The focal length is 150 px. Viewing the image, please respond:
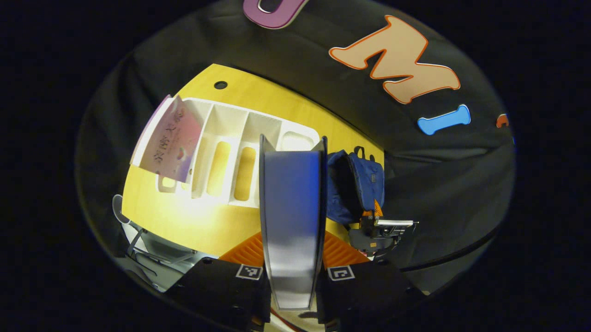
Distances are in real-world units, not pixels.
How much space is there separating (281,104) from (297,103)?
7.6 cm

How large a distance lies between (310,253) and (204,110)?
0.379 m

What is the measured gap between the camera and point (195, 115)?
292 mm

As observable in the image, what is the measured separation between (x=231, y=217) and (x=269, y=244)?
0.389m

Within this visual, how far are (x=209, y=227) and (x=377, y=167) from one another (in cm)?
79.3

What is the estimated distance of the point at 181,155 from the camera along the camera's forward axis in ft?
0.907

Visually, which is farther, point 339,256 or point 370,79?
point 370,79

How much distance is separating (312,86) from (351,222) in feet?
2.032

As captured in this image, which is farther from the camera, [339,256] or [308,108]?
[308,108]

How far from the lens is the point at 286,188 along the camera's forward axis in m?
0.077

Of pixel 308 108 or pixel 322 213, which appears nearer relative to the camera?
pixel 322 213

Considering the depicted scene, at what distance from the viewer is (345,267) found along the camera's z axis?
0.065 metres

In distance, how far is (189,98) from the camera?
23.1 centimetres

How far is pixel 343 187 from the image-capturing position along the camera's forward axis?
56.6cm

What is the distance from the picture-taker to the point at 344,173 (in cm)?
57.9

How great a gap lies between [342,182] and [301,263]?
52.8 cm

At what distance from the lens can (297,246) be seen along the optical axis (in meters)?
0.076

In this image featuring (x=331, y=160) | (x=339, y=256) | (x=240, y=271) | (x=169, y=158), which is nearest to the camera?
(x=240, y=271)

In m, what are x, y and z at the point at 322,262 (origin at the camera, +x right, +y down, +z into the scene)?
(0.017, 0.067, 0.076)

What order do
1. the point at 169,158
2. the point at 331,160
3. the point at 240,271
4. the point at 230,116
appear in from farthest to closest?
the point at 331,160, the point at 230,116, the point at 169,158, the point at 240,271

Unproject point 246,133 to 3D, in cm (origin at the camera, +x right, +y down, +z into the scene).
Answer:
(-14.6, -12.6, 41.0)

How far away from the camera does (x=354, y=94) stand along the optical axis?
43.8 centimetres

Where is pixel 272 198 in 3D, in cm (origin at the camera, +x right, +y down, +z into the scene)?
(-1.3, 1.7, 7.6)
